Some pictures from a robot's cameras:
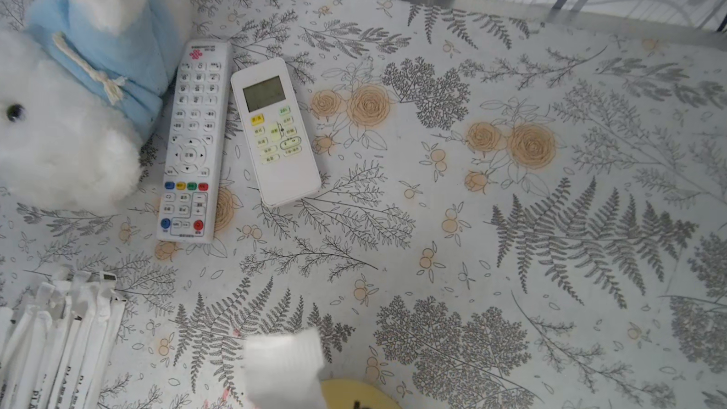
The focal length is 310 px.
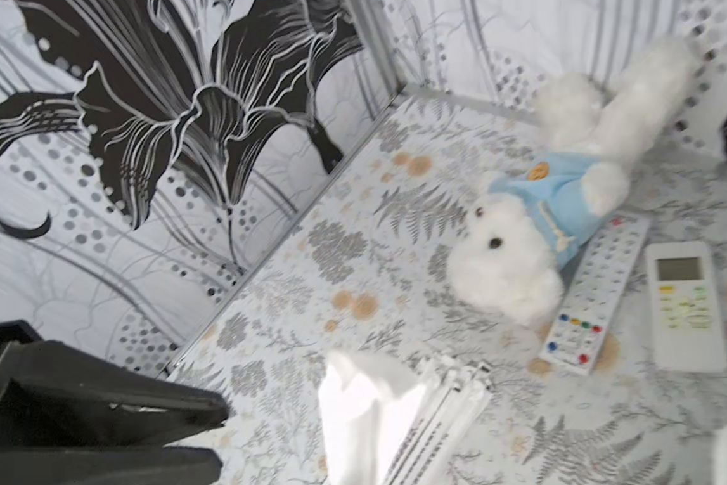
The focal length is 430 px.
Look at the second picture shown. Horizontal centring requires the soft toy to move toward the left.
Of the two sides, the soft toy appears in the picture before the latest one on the left.
